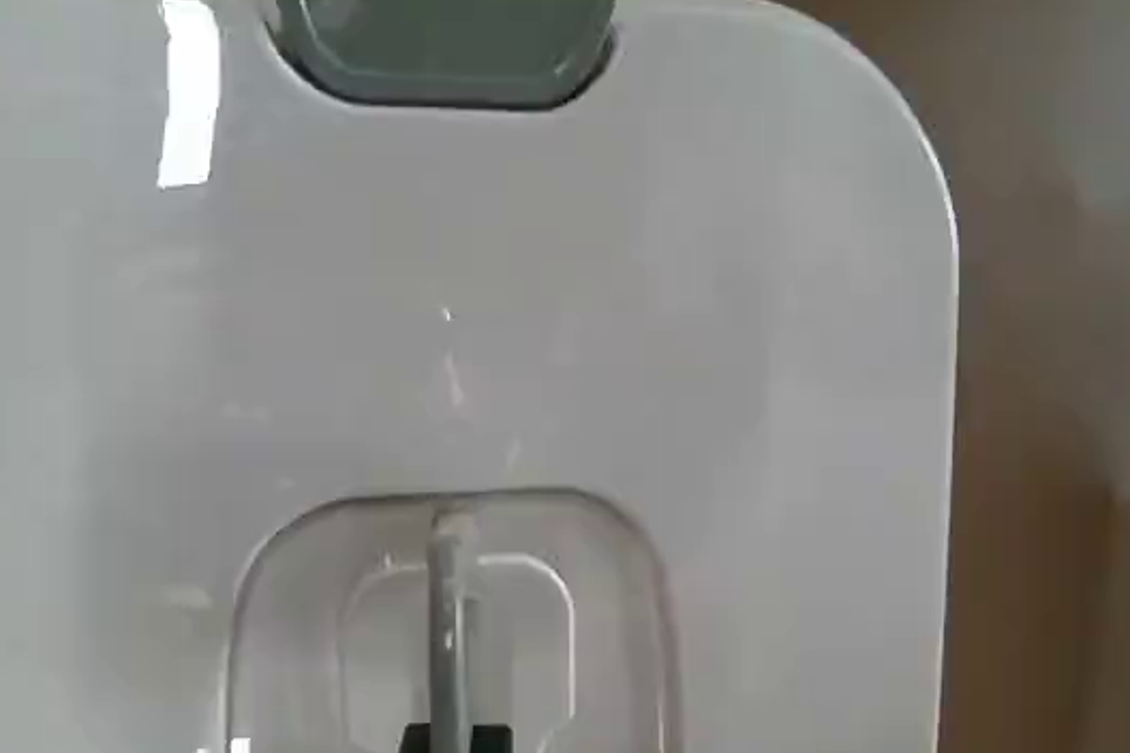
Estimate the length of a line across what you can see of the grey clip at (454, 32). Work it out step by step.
Physical span ~ 6.1 cm
Edge pixels: (275, 32), (611, 32)
Span in pixels = 611 - 275 = 336 px
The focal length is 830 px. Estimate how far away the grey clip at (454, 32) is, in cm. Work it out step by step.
Depth = focal length * physical span / span in pixels = 830 * 6.1 / 336 = 15.1 cm
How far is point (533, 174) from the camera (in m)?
0.16
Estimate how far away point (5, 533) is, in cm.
14.8
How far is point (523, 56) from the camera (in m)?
0.15
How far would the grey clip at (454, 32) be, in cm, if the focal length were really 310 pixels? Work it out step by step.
Depth = focal length * physical span / span in pixels = 310 * 6.1 / 336 = 5.6 cm
